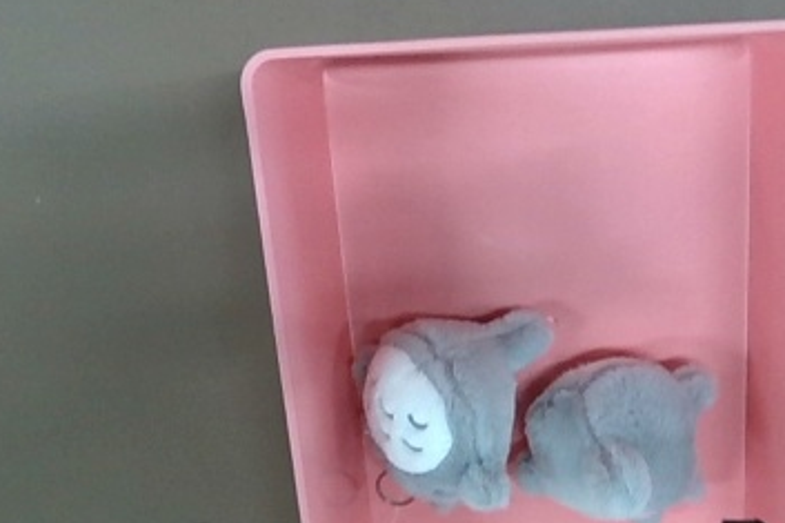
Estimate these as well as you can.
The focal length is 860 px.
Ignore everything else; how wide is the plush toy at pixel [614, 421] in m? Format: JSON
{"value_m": 0.087}
